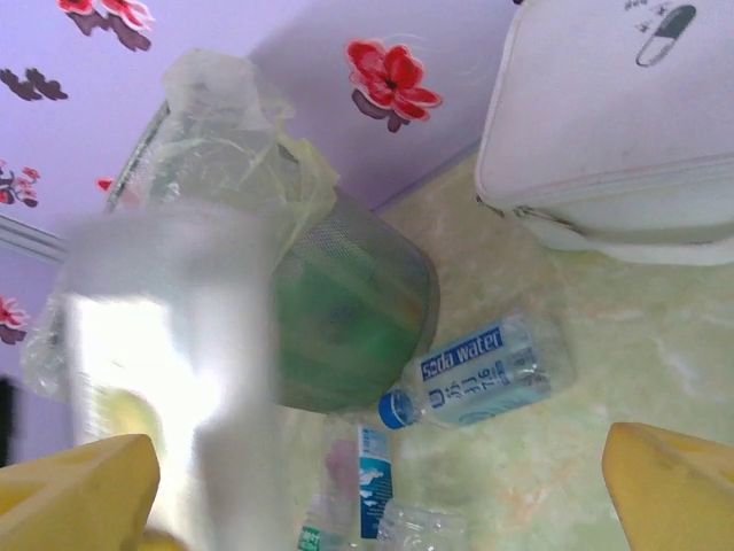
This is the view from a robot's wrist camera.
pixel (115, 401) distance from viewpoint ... 0.14 m
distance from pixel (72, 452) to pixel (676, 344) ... 0.32 m
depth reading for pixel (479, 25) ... 0.42 m
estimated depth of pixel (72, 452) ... 0.08 m
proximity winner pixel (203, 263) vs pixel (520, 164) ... pixel (203, 263)
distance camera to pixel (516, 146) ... 0.32 m
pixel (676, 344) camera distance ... 0.28 m
